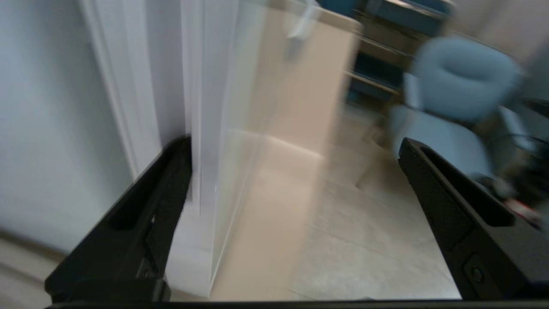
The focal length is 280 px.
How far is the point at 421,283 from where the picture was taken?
1.400 m

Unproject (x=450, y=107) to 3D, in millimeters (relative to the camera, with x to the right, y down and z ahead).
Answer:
(942, -263, 1498)

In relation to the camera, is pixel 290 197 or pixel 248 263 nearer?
pixel 248 263

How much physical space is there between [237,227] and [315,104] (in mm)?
310

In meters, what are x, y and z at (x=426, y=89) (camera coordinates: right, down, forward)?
(0.796, -0.356, 1.470)

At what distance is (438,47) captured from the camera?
1.364 meters

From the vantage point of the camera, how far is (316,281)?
1.259 metres

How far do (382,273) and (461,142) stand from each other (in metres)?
0.782

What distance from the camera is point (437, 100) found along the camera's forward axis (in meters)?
1.489

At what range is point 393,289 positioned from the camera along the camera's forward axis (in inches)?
52.71

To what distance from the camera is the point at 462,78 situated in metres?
1.405

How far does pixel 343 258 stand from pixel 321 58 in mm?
1034

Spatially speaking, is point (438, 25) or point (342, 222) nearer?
point (342, 222)

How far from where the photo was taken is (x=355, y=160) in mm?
1833

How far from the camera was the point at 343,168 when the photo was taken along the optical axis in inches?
69.00

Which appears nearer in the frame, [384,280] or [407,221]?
[384,280]

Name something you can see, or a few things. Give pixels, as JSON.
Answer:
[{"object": "white boxy mini fridge", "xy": [142, 107]}]

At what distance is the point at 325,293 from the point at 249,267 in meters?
1.071
